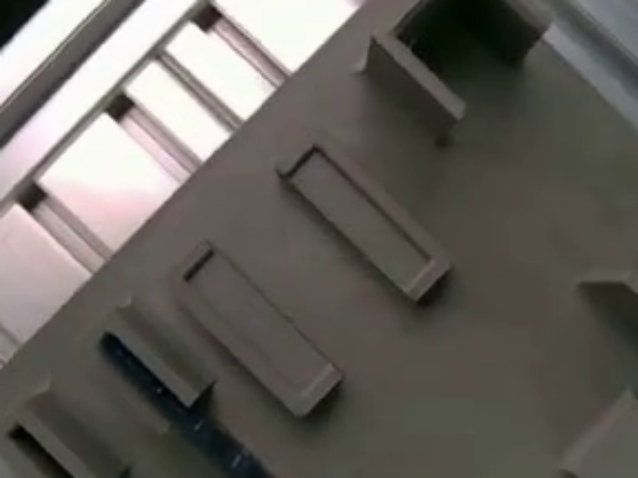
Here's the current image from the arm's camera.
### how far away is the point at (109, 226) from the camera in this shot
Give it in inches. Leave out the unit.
10.8

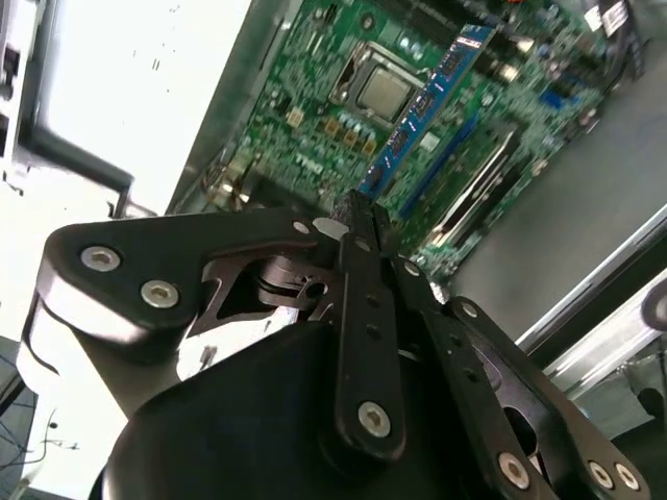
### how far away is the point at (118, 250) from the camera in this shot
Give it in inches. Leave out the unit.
3.1

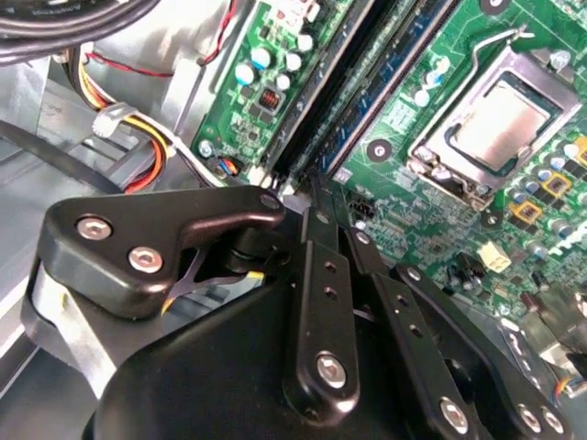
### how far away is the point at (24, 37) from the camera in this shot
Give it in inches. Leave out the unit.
3.9

